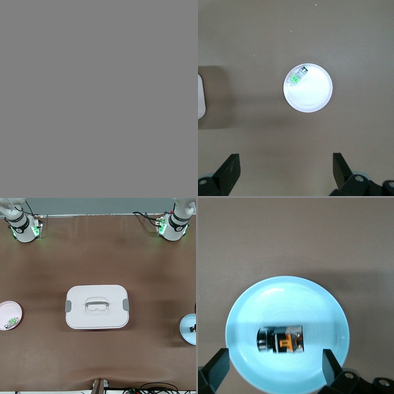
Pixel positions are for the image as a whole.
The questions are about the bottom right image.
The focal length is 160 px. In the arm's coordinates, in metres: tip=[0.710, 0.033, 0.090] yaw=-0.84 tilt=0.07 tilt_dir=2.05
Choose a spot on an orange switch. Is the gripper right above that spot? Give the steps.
Orange switch: pixel (281, 341)
Where the gripper would land: (281, 340)
Gap right in the image ≈ 0.002 m
Gap up in the image ≈ -0.003 m
Image right, in the arm's axes = (cos(yaw), sin(yaw)) = (cos(-0.84), sin(-0.84)) = (0.667, -0.745)
Image up, in the arm's axes = (-sin(yaw), cos(yaw)) = (0.745, 0.667)
Move = gap right × image right + gap up × image up = 0.002 × (0.667, -0.745) + (-0.003) × (0.745, 0.667) = (-0.001, -0.003) m
Goal = tip + move = (0.710, 0.033) + (-0.001, -0.003) = (0.709, 0.030) m
Length of the move = √((-0.001)² + (-0.003)²) = 0.003 m
Lined up (within 0.02 m)? 0.003 < 0.02, so yes
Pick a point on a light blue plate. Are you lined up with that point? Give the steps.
Light blue plate: pixel (288, 296)
Where the gripper would land: (281, 340)
Gap right in the image ≈ 0.011 m
Gap up in the image ≈ 0.059 m
Image right, in the arm's axes = (cos(yaw), sin(yaw)) = (cos(-0.84), sin(-0.84)) = (0.667, -0.745)
Image up, in the arm's axes = (-sin(yaw), cos(yaw)) = (0.745, 0.667)
Move = gap right × image right + gap up × image up = 0.011 × (0.667, -0.745) + 0.059 × (0.745, 0.667) = (0.051, 0.031) m
Goal = tip + move = (0.710, 0.033) + (0.051, 0.031) = (0.761, 0.064) m
Length of the move = √(0.051² + 0.031²) = 0.060 m
Lined up (within 0.02 m)? 0.060 ≥ 0.02, so no
